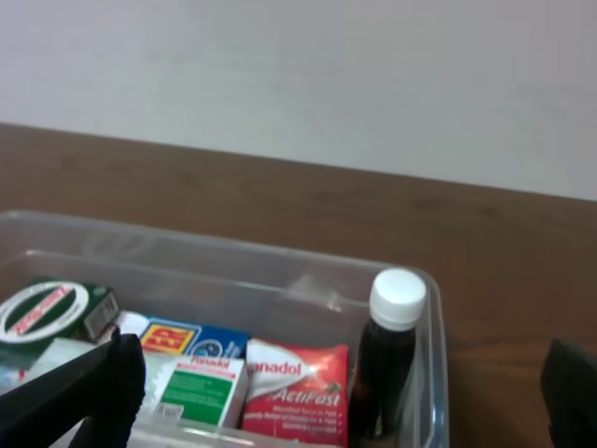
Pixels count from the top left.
Does the hand's line of travel pass the white cap @ x=399, y=286 at a distance of 41 mm or less? No
Does the end effector have to travel left to line up with the green box @ x=60, y=309? Yes
How far ahead of your fingertips is the green box @ x=60, y=309, counting only the way the gripper faces? Use a full sentence. In the pointing direction, the distance still to close between the jaws and the green box @ x=60, y=309 is 145 mm.
